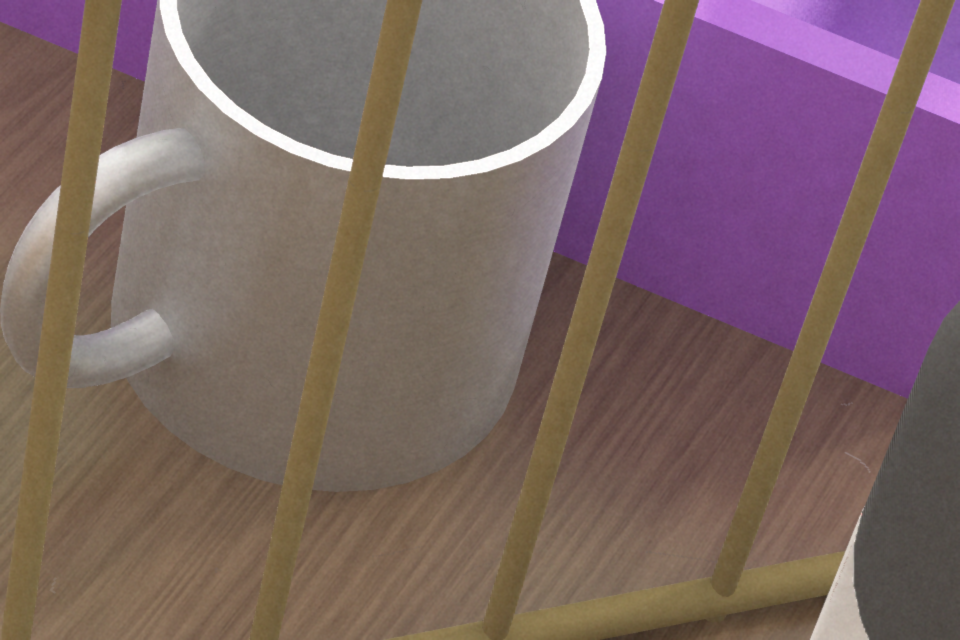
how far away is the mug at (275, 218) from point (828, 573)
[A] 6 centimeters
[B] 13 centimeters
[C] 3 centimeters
B
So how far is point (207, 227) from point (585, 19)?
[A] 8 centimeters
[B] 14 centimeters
A
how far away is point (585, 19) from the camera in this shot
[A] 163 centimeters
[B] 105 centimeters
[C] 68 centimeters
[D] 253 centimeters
C
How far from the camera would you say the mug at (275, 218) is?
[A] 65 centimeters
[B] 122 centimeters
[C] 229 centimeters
A
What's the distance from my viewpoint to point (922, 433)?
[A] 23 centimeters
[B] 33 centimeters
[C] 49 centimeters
C
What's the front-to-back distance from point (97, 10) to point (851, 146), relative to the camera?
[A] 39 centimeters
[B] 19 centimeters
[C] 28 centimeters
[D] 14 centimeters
B
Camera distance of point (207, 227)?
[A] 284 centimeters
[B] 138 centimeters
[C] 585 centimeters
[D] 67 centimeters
D
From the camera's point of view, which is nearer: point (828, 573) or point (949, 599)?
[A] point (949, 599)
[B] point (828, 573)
A
